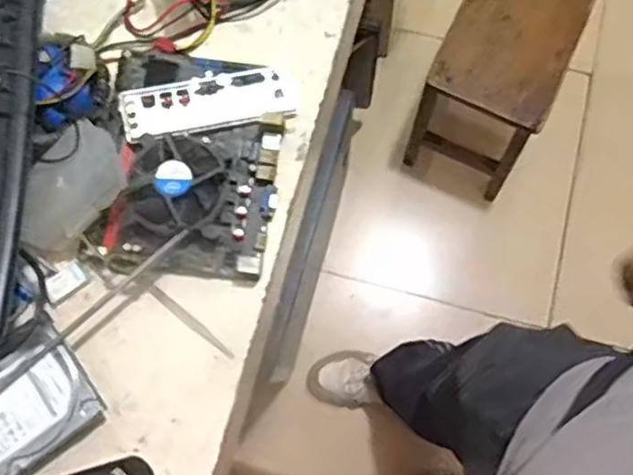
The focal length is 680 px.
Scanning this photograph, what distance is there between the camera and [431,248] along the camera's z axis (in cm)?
151.3

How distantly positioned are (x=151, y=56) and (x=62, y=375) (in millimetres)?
307

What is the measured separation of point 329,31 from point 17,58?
29.8cm

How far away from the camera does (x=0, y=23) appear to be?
617 millimetres

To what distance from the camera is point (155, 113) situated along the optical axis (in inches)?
25.15

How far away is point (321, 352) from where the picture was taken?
1.40 metres

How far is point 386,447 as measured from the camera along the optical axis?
1339mm

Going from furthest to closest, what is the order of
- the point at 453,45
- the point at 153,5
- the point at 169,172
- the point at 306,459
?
the point at 306,459, the point at 453,45, the point at 153,5, the point at 169,172

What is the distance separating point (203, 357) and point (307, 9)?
1.190 feet

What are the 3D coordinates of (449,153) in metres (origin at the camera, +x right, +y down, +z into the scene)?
(0.277, -0.176, 1.382)

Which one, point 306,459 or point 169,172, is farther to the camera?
point 306,459

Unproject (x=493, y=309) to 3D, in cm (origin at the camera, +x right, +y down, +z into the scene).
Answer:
(38.3, 15.3, 146.6)

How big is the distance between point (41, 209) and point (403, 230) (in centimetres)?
101.4

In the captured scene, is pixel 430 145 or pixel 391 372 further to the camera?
pixel 430 145

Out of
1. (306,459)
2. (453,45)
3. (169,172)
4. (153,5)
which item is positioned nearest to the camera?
(169,172)

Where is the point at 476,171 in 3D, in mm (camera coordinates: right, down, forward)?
(341, -142, 1424)

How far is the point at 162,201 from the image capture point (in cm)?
59.4

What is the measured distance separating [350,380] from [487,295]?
0.38 m

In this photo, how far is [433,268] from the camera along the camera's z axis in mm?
1517

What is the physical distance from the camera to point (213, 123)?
2.120 feet

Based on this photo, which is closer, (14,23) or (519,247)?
(14,23)

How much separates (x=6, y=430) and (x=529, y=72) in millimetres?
936

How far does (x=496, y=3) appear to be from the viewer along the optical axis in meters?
1.13
